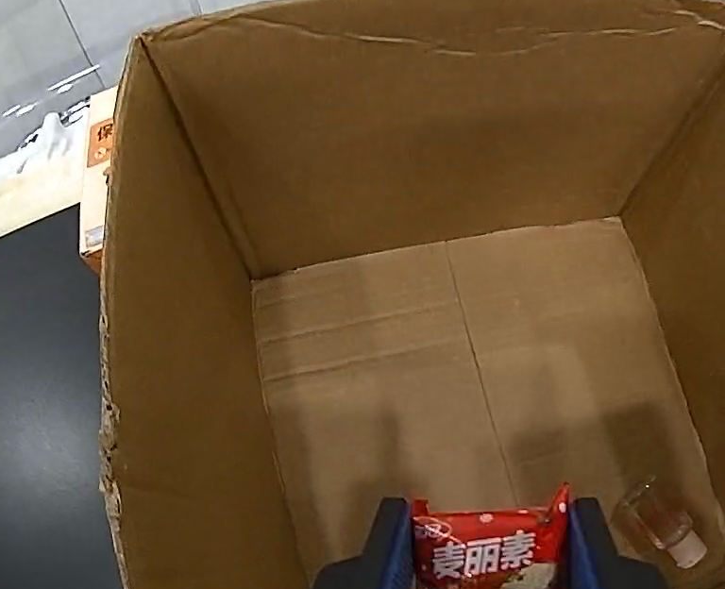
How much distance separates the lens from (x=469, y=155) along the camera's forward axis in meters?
0.297

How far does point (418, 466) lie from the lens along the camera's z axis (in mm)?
323

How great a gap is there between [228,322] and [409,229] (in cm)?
13.1

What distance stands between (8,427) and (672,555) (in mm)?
461

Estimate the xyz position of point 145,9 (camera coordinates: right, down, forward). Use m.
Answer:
(-0.437, -0.542, 0.964)

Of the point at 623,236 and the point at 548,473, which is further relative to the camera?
the point at 623,236

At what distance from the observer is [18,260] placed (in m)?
0.416

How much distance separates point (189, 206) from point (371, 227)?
134 mm

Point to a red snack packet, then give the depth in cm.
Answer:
[488, 565], 10.4 cm

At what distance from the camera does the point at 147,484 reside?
5.62 inches

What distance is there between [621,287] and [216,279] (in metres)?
0.257

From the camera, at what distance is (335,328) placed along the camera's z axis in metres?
0.360

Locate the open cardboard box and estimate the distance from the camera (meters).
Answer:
(380, 139), 0.274 meters

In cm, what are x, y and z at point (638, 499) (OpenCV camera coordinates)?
(16.3, 12.3, 30.4)

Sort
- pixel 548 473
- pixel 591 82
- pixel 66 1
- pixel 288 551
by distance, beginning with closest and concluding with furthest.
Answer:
pixel 591 82
pixel 288 551
pixel 548 473
pixel 66 1

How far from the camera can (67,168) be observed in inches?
30.67

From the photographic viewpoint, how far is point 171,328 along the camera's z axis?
0.638ft

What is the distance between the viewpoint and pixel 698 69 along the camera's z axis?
23.9 centimetres

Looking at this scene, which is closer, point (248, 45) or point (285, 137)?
point (248, 45)
